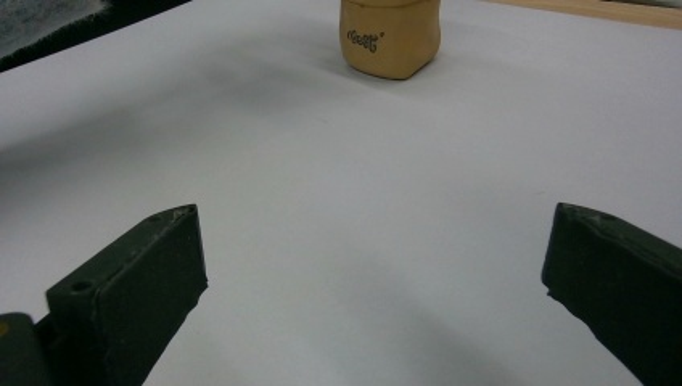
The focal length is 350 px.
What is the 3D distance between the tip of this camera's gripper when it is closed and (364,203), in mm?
87

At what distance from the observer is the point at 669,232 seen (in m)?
0.155

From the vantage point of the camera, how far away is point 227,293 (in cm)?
17.2

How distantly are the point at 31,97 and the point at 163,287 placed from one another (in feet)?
1.508

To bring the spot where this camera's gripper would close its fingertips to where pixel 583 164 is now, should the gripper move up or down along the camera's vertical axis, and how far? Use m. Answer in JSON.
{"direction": "up", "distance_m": 0.022}

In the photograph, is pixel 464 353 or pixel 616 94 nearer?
pixel 464 353

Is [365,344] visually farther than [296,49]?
No

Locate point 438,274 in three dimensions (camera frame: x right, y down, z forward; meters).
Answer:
(0.045, 0.038, 0.161)

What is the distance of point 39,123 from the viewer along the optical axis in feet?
1.113

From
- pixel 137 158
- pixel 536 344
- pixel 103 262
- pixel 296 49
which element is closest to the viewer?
pixel 103 262

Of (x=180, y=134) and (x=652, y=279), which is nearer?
(x=652, y=279)

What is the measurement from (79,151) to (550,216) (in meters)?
0.346

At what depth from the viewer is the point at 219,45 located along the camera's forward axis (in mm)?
407

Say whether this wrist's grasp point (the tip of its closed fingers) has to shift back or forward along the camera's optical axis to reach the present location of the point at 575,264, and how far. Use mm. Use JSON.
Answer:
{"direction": "back", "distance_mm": 30}

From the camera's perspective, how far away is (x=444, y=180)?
200 mm

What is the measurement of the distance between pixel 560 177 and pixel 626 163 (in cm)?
3.6

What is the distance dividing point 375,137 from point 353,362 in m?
0.146

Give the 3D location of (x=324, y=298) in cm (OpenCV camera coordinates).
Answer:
(-0.8, 4.9, 16.2)

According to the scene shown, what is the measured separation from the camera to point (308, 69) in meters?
0.326

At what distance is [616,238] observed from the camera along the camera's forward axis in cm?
7.2

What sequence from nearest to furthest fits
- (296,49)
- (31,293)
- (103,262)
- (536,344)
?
(103,262) < (536,344) < (31,293) < (296,49)

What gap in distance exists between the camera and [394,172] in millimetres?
212

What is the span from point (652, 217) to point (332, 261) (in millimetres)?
152

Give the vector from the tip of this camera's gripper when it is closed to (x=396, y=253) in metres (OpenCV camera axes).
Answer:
(0.019, 0.023, 0.060)

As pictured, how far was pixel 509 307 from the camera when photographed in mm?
144

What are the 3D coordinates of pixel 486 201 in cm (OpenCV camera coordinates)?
(7.7, 0.5, 18.5)

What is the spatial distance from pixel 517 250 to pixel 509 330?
40 mm
